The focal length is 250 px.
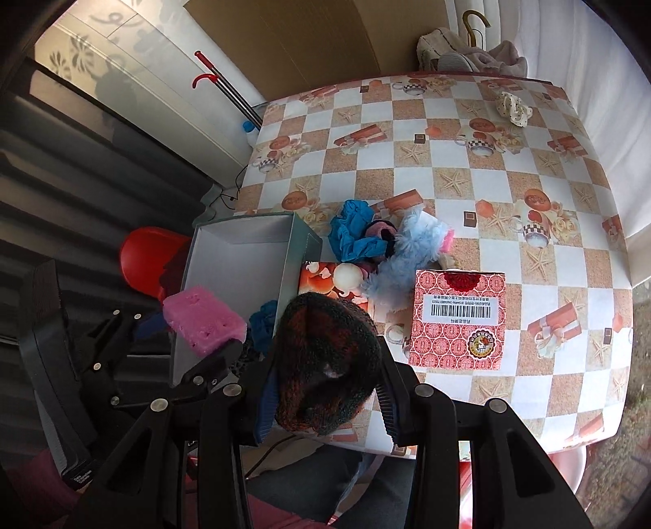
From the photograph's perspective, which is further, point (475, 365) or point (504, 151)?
point (504, 151)

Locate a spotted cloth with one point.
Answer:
[513,106]

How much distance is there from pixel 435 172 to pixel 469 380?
317 millimetres

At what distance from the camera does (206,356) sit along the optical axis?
6.01 inches

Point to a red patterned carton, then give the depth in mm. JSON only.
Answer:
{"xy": [457, 322], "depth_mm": 170}

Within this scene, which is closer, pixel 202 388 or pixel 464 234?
pixel 202 388

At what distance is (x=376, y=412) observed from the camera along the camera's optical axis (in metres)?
0.307

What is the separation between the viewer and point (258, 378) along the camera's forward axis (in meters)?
0.085

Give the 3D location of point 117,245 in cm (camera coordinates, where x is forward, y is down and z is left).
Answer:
(82.0, -14.4, 93.3)

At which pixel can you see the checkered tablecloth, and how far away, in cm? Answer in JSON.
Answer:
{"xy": [447, 162], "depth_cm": 35.1}

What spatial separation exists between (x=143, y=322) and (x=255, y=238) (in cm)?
28.7

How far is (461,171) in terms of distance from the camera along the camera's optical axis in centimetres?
34.0

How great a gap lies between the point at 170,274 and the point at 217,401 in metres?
1.053

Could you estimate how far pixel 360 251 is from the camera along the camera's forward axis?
29.4cm

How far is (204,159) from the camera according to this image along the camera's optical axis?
1066 mm

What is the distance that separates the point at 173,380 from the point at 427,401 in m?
0.416

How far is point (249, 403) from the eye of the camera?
0.074 metres

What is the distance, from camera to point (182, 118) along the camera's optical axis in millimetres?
749

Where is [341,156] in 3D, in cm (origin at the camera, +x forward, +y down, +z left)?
(42.7, -22.6, -2.5)

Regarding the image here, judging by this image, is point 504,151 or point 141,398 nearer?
point 141,398
